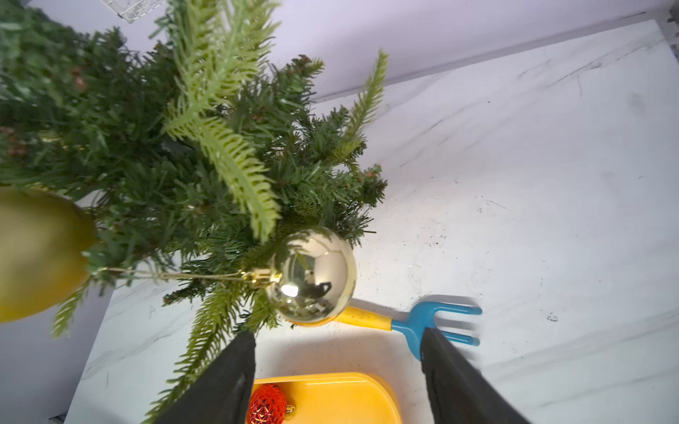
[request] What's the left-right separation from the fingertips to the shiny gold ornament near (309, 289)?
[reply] Left: 1.6 centimetres.
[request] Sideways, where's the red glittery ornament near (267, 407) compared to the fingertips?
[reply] Left: 10.1 centimetres.
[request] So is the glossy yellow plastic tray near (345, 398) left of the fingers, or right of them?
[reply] Right.
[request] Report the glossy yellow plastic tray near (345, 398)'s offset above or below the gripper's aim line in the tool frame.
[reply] Down: 28.8 centimetres.
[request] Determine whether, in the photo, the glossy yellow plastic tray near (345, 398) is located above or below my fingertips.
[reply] Below.
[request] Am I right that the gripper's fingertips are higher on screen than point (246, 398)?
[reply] Yes.
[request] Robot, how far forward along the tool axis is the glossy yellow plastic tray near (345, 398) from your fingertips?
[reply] 12.6 centimetres.
